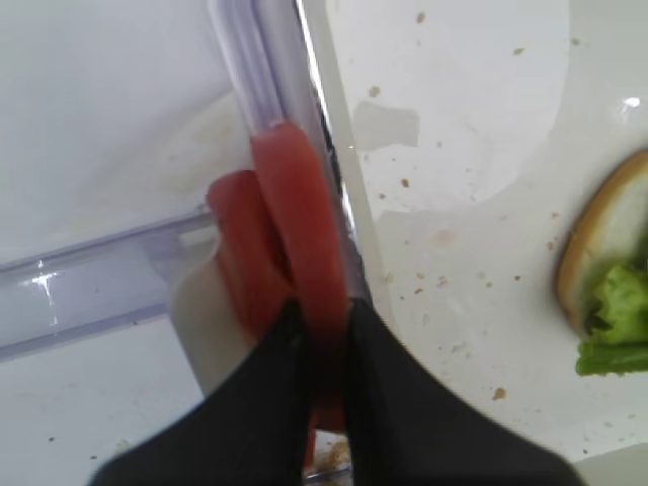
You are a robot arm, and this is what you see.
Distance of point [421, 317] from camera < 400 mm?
Yes
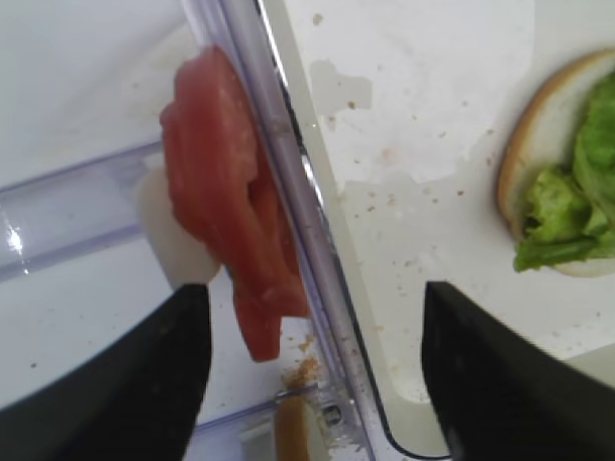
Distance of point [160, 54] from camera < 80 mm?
No
